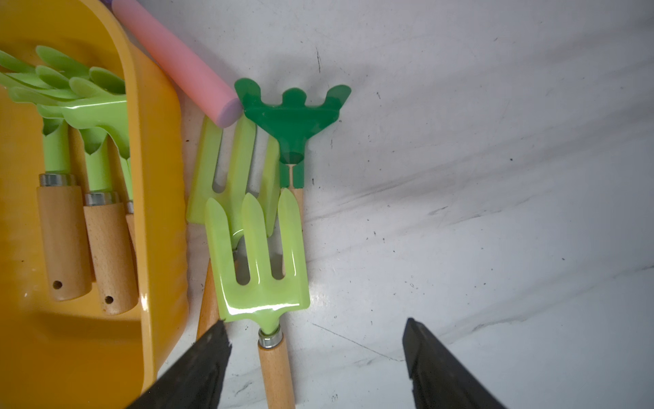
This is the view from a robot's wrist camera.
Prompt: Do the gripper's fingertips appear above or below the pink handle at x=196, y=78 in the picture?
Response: Below.

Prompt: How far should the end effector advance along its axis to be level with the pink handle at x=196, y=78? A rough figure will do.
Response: About 0.11 metres.

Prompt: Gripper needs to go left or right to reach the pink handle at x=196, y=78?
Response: Left.

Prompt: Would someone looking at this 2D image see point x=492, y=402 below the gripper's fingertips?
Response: Yes.

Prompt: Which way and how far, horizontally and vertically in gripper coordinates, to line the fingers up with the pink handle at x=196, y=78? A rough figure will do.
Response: 0.09 metres left / 0.09 metres up.

